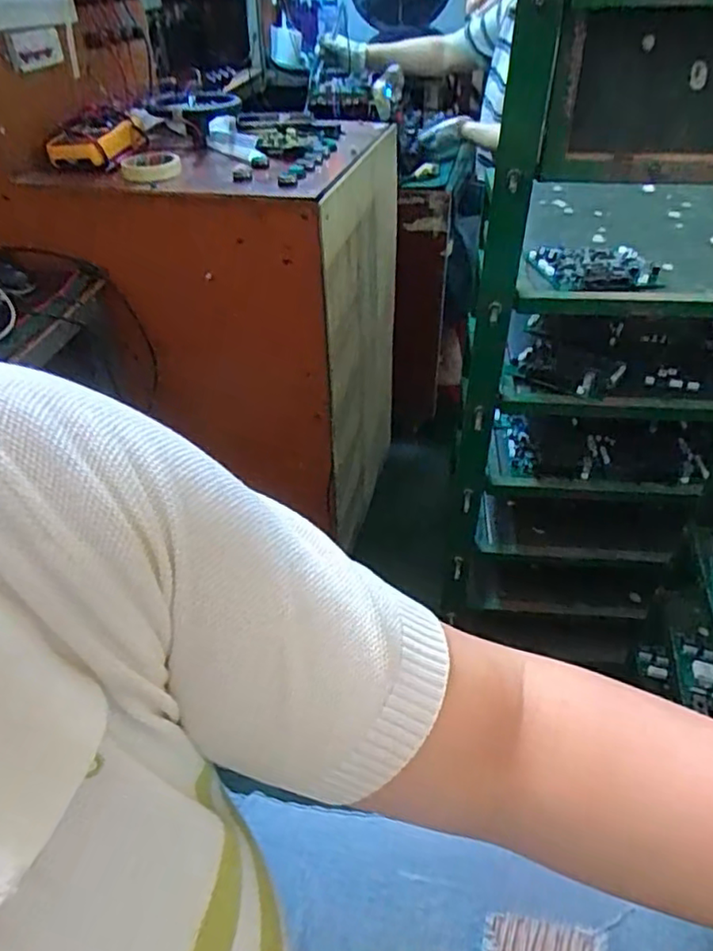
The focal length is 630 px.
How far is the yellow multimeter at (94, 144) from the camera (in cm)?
104.4
